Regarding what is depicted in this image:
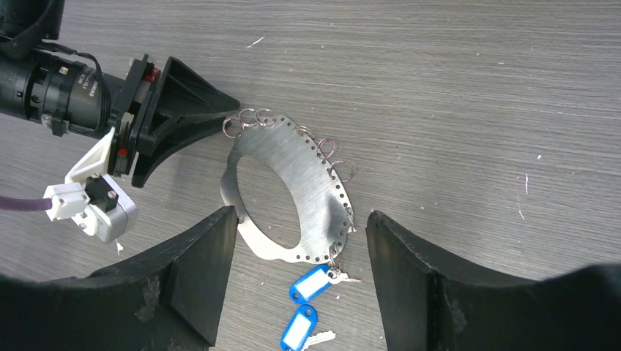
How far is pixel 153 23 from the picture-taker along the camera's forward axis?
42.6cm

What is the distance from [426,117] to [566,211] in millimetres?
136

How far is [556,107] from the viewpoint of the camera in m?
0.266

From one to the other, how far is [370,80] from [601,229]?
228 mm

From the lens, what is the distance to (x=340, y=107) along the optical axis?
1.064 feet

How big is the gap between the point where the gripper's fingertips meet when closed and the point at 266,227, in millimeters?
184

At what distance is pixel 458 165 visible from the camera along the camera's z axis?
281 mm

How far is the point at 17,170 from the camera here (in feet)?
1.503

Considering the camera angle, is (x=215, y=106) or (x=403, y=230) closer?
(x=403, y=230)

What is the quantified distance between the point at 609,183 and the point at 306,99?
0.270 meters

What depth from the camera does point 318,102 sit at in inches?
13.10

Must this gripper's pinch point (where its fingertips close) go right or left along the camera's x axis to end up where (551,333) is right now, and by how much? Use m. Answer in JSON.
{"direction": "right", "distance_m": 0.037}

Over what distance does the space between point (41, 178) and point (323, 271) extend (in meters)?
0.422

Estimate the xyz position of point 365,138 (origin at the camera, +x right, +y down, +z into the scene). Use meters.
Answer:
(0.057, -0.040, 0.311)

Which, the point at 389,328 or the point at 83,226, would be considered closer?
the point at 389,328

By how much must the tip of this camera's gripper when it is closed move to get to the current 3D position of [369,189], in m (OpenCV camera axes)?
(0.063, -0.008, 0.152)

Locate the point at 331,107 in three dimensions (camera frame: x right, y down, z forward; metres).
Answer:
(0.026, -0.075, 0.328)

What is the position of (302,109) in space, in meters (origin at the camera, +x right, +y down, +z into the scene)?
(-0.005, -0.074, 0.337)

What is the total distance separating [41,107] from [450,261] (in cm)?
29.7

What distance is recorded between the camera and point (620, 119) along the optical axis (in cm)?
25.1

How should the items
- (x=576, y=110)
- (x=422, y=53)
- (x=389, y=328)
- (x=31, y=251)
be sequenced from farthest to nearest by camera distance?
(x=31, y=251) → (x=422, y=53) → (x=576, y=110) → (x=389, y=328)

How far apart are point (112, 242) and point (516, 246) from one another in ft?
1.406

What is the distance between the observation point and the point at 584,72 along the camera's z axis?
264 mm

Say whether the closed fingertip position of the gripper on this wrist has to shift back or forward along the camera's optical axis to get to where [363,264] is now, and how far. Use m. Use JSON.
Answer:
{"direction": "forward", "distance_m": 0.142}

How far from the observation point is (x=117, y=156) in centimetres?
25.8

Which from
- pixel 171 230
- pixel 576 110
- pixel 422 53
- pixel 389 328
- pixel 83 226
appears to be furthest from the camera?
pixel 171 230

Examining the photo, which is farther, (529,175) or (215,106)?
(215,106)
